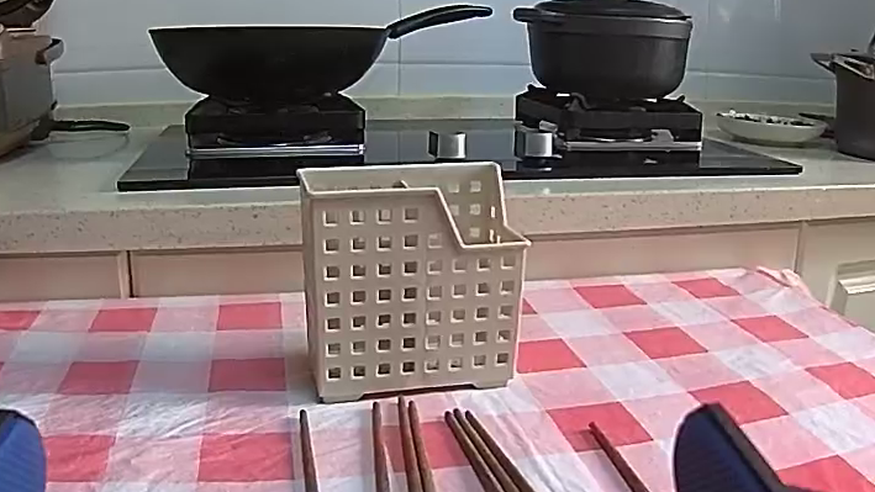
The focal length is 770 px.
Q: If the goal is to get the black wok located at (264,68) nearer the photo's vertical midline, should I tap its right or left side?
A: Left.
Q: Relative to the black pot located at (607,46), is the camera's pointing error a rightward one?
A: No.
